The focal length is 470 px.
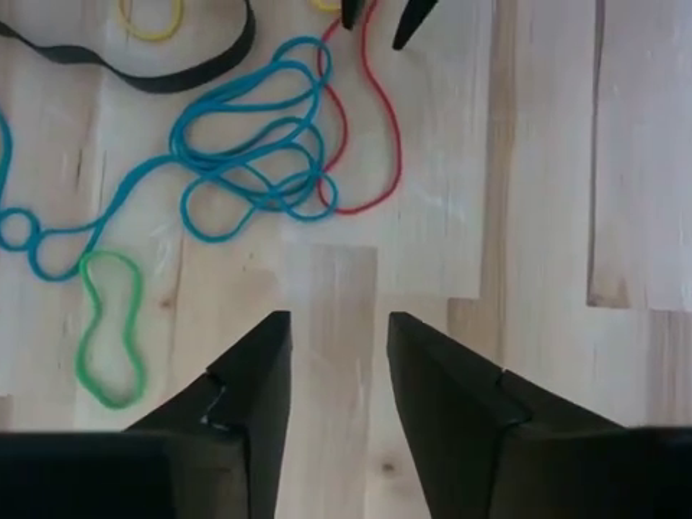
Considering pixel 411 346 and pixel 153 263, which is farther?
pixel 153 263

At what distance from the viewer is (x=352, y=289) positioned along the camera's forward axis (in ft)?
0.671

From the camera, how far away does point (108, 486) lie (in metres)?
0.033

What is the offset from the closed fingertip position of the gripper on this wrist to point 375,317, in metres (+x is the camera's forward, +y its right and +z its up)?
(0.094, 0.012, -0.007)

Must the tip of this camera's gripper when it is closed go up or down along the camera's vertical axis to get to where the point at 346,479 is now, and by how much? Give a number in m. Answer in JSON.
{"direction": "down", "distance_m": 0.076}

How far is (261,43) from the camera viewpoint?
21.0 centimetres

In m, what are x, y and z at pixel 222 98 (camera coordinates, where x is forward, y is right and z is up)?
(0.209, -0.056, 0.073)

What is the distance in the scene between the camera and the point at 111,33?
0.211 m

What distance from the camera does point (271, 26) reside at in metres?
0.210

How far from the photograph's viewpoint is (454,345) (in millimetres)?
87

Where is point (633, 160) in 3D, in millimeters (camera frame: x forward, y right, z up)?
(206, 120, 41)

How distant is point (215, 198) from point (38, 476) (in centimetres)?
18.3

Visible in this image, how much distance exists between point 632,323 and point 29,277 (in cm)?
26.5

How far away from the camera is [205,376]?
0.239ft

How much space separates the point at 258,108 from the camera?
0.208 metres

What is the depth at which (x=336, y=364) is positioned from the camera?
0.203 m

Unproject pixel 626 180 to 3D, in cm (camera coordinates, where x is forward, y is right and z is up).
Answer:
(20.6, 11.7, 3.3)

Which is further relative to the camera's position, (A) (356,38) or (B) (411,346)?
(A) (356,38)

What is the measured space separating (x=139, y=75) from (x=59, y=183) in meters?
0.063

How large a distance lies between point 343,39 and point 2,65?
16.5 centimetres

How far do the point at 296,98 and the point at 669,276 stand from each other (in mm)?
174

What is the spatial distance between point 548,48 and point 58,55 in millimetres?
223

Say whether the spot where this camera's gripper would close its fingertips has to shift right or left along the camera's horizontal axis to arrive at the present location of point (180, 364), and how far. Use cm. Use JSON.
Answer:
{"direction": "left", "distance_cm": 7.4}

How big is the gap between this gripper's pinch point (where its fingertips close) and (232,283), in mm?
108
